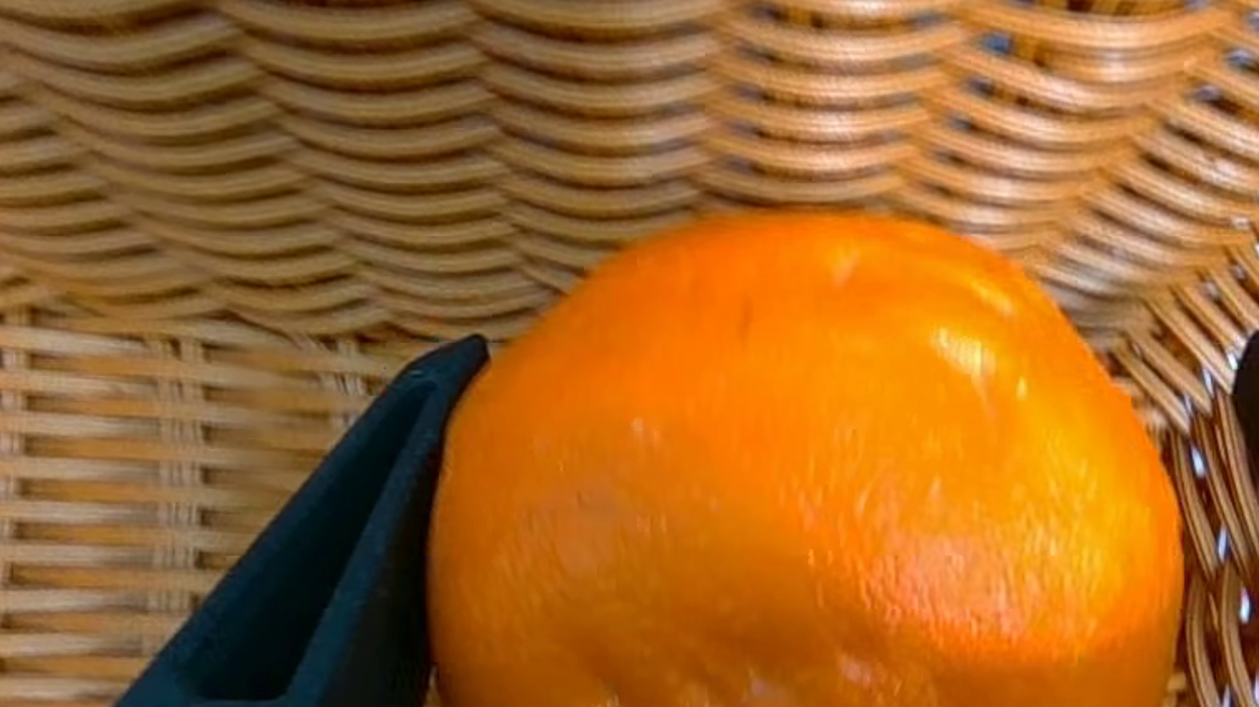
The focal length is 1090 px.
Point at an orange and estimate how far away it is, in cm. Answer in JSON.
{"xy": [805, 556], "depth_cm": 8.4}
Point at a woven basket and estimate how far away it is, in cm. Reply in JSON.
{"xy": [200, 98], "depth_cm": 11.3}
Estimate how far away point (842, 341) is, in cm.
9.1
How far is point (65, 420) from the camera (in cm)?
14.6
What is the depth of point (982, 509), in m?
0.086
